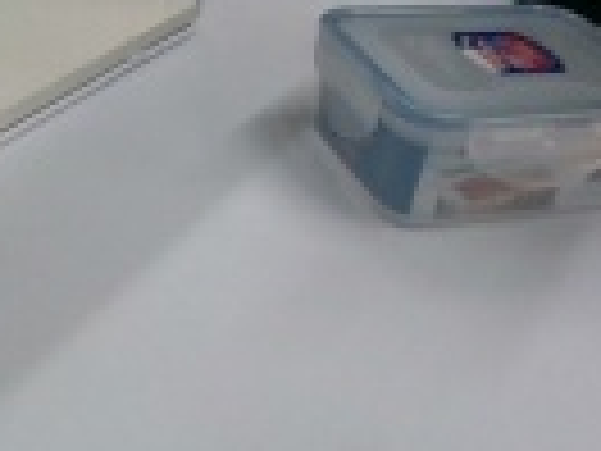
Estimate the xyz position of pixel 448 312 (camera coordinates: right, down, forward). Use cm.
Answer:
(4.6, 2.8, 33.7)

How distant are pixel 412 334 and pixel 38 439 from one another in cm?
12.5

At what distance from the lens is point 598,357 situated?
1.089 ft

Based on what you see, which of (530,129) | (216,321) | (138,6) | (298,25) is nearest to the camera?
(216,321)

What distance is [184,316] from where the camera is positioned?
1.006 feet

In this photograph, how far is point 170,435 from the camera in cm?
26.5

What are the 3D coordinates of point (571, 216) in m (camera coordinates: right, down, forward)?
(0.102, -0.004, 0.403)

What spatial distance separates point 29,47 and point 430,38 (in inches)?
6.46

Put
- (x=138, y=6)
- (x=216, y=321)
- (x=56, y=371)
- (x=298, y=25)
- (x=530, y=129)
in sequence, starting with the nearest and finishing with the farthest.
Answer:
(x=56, y=371), (x=216, y=321), (x=530, y=129), (x=138, y=6), (x=298, y=25)

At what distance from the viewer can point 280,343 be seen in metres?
0.306

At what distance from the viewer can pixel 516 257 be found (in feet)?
1.216

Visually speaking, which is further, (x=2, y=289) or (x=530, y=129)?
(x=530, y=129)

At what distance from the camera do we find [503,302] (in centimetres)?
34.6

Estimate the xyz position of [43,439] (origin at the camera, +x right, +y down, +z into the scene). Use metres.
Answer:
(-0.068, 0.056, 0.254)

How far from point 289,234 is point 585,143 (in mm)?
115

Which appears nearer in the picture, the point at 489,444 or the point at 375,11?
the point at 489,444

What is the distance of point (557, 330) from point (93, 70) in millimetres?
208

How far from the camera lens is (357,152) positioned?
14.72 inches

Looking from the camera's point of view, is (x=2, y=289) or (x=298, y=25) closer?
(x=2, y=289)

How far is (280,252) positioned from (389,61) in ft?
0.271

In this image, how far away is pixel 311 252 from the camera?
34.8 centimetres

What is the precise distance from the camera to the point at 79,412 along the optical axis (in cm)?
26.4

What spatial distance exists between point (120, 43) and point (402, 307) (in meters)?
0.178
